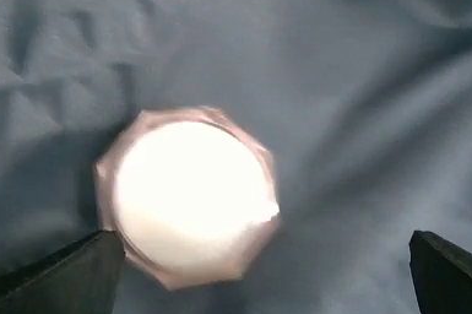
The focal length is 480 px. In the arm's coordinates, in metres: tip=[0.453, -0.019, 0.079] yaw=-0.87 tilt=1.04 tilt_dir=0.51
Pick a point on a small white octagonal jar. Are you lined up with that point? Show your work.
Small white octagonal jar: at (189, 198)
Going straight down, the gripper lands at: (244, 241)
Error right in the picture ≈ -0.020 m
Error up in the picture ≈ 0.015 m
Picture right, in the arm's axes = (cos(yaw), sin(yaw)) = (cos(-0.87), sin(-0.87)) = (0.645, -0.764)
Picture up, in the arm's axes = (-sin(yaw), cos(yaw)) = (0.764, 0.645)
Move = error right × picture right + error up × picture up = -0.020 × (0.645, -0.764) + 0.015 × (0.764, 0.645) = (-0.001, 0.025) m
New position = tip + move = (0.453, -0.019) + (-0.001, 0.025) = (0.452, 0.006) m
Distance to move = √((-0.001)² + 0.025²) = 0.025 m
Lined up (within 0.02 m)? 0.025 ≥ 0.02, so no
